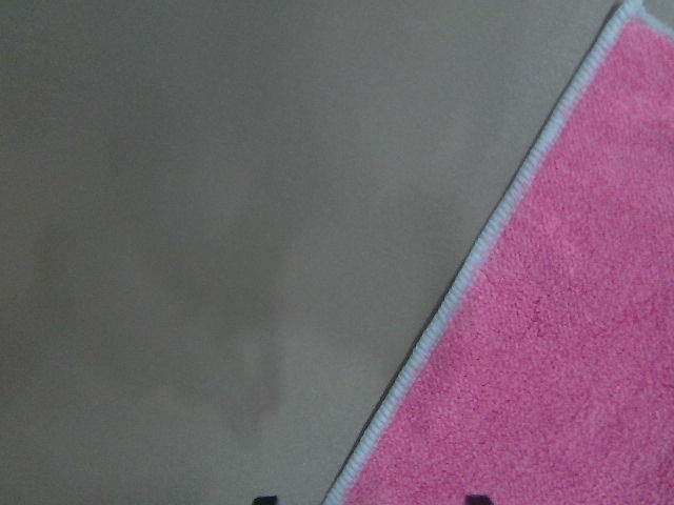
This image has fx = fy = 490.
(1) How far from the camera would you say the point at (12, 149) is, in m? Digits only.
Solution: 0.172
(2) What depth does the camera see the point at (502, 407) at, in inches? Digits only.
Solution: 7.6
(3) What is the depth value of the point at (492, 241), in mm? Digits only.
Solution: 190
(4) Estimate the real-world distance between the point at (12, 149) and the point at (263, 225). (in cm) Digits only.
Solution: 9.2
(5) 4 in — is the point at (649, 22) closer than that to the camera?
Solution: no
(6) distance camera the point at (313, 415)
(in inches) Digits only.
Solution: 7.4
